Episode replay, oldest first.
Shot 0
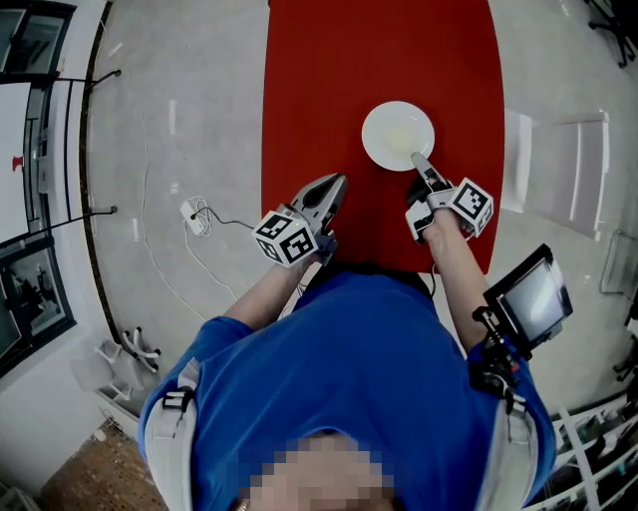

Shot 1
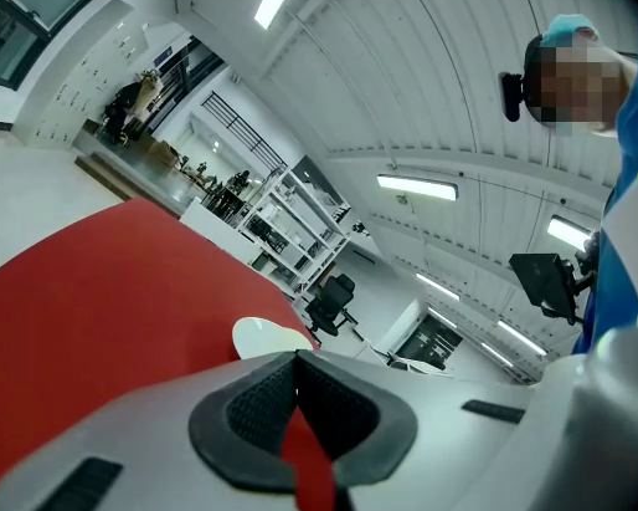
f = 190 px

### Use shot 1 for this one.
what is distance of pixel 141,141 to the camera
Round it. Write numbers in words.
Three hundred fifty-three centimetres.

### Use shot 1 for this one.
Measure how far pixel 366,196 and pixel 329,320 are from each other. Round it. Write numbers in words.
Two hundred eighty-five centimetres.

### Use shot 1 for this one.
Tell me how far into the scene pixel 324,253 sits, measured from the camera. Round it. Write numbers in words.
Four hundred eight centimetres.

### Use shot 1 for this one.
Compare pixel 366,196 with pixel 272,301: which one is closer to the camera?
Pixel 272,301.

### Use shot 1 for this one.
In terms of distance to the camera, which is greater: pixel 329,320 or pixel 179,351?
Pixel 329,320.

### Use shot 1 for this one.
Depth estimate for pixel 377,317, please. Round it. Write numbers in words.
Five hundred one centimetres.

